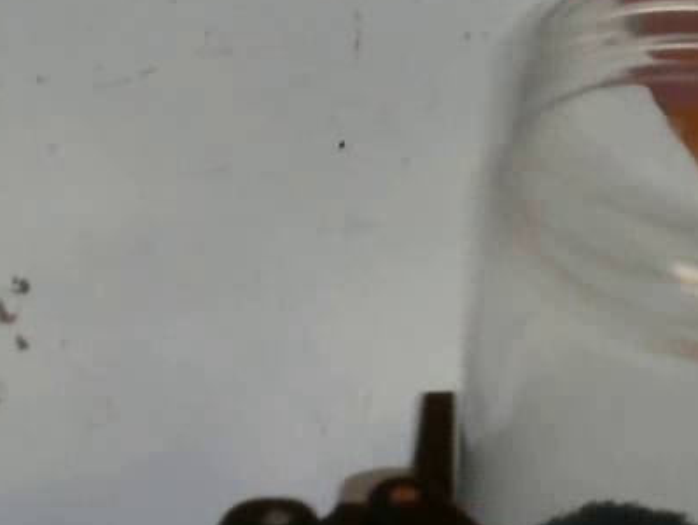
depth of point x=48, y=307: 32.0 centimeters.
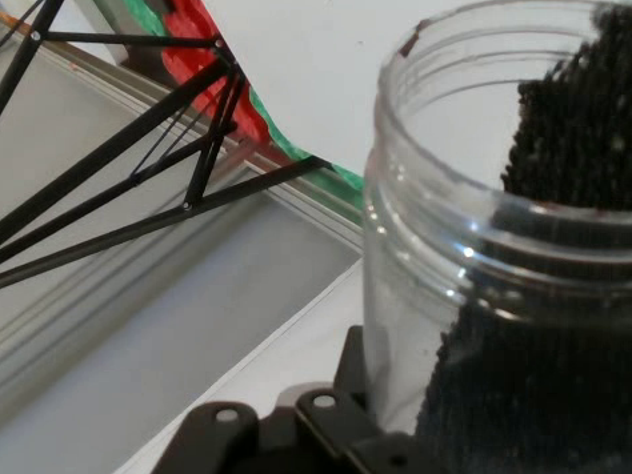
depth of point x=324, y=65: 64.0 centimeters.
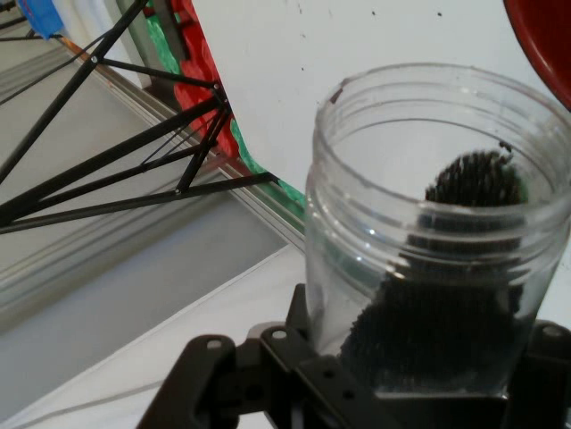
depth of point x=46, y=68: 259.1 centimeters.
